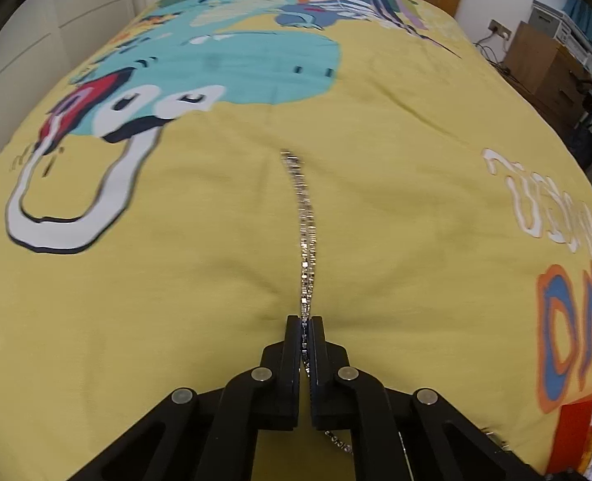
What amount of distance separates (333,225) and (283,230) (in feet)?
0.09

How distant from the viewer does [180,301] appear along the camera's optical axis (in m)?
0.11

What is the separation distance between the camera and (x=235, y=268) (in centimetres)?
11.8

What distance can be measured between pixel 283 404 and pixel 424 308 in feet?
0.28

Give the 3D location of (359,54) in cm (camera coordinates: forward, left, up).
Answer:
(27.3, -8.5, 25.8)

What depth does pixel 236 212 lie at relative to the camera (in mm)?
133

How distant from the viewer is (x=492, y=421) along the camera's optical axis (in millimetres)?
80

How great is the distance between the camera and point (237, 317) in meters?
0.11

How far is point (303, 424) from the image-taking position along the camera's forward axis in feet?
0.28

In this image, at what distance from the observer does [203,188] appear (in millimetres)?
140

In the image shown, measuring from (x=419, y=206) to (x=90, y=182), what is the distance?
237mm

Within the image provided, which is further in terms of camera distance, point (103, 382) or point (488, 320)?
point (488, 320)

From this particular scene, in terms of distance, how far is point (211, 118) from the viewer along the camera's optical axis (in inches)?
6.84

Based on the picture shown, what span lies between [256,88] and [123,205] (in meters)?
0.15

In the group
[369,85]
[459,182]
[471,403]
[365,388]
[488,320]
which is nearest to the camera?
[365,388]

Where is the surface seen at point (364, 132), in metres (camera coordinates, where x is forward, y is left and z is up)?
(0.178, -0.052, 0.084)

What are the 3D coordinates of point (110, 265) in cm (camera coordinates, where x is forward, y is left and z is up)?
(11.5, 10.5, -1.2)

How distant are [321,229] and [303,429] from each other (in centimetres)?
9.6

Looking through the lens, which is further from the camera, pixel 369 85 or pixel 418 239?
pixel 369 85

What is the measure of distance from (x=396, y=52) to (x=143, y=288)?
0.46m

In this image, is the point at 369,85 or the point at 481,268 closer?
the point at 481,268

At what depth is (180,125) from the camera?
0.17 m

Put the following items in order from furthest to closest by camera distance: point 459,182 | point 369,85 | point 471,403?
point 369,85, point 459,182, point 471,403
